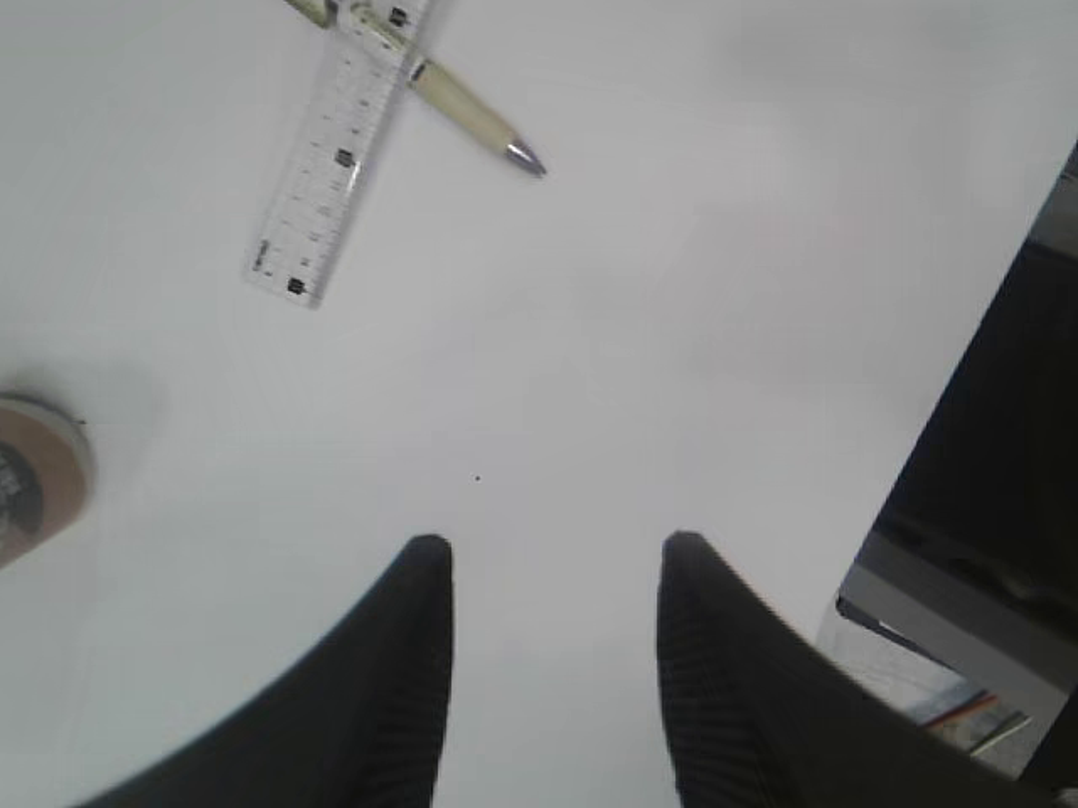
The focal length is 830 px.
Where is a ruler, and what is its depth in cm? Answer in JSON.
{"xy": [361, 74], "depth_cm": 28.3}
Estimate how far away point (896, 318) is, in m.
0.308
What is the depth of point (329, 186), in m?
0.293
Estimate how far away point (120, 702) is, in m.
0.332
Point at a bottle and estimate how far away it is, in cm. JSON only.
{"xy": [46, 470], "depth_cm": 28.3}
